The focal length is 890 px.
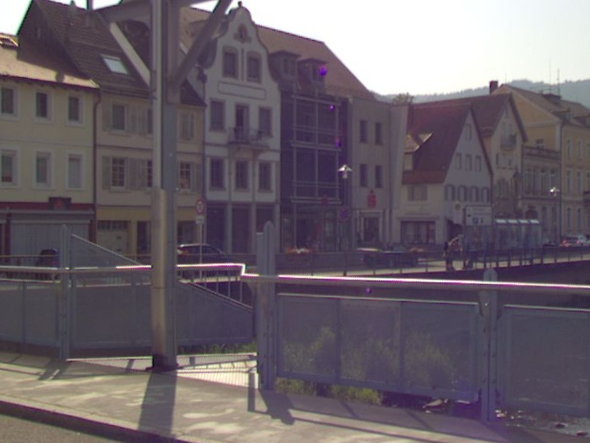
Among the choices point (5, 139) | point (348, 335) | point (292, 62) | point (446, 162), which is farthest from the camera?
point (446, 162)

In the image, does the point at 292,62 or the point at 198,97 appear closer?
the point at 198,97

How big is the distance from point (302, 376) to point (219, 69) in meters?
30.9

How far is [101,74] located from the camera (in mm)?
48484

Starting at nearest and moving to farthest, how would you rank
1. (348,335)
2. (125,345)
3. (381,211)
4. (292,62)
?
(348,335) < (125,345) < (292,62) < (381,211)

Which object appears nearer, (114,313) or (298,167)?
(114,313)

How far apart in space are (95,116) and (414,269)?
61.4 feet

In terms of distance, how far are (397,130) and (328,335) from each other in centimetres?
6131

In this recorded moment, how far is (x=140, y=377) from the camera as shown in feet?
90.2

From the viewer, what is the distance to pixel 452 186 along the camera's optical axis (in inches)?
2978

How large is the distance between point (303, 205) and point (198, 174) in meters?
11.5

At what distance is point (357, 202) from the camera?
6502 cm

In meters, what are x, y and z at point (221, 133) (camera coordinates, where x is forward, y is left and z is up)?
(54.12, 4.47, 5.21)

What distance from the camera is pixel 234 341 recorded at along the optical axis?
10.1 m

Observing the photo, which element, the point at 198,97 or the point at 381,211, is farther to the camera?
the point at 381,211

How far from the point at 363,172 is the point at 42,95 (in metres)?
27.8

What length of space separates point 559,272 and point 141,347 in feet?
150

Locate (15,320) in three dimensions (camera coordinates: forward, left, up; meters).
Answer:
(10.79, 3.32, -1.14)

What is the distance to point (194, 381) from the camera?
85.8 feet

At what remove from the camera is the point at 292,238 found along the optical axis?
195 ft

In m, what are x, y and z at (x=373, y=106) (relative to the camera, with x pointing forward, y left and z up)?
(66.67, -6.03, 8.46)

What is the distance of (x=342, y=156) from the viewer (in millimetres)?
65429

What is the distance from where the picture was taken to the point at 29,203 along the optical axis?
144ft
